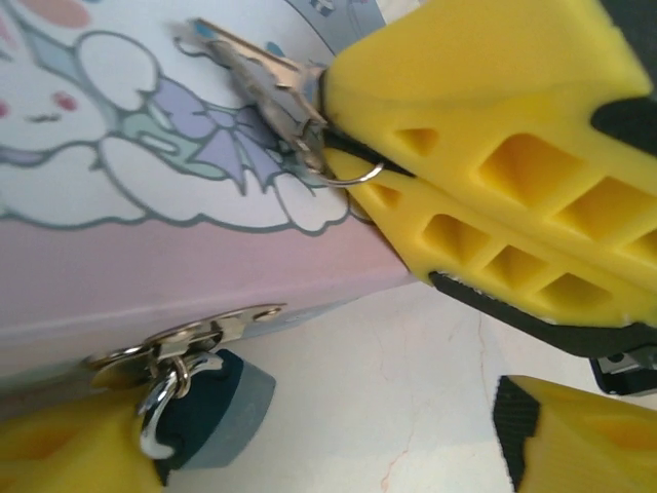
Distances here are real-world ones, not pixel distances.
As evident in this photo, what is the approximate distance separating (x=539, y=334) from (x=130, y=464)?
8.2 centimetres

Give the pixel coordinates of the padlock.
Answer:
[221,411]

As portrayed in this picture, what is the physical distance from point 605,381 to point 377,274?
0.088 m

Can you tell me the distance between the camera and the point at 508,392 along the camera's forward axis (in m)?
0.086

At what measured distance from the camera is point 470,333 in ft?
0.849

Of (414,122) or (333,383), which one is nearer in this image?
(414,122)

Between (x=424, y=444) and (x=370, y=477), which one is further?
(x=424, y=444)

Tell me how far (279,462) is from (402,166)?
10.8 cm

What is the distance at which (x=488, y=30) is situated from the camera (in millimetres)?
52

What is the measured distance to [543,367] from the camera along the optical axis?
327 millimetres

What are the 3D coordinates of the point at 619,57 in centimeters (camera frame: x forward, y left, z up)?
(4.5, -3.2, 2.1)

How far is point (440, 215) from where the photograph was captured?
0.071m

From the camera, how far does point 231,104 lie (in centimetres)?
6.4

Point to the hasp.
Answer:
(221, 327)

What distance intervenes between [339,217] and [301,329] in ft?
0.311

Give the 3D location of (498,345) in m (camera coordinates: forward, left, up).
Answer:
(0.281, -0.119, -0.070)

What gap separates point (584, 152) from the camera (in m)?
0.050

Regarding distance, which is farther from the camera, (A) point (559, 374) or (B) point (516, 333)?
(A) point (559, 374)

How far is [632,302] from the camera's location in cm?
6.6
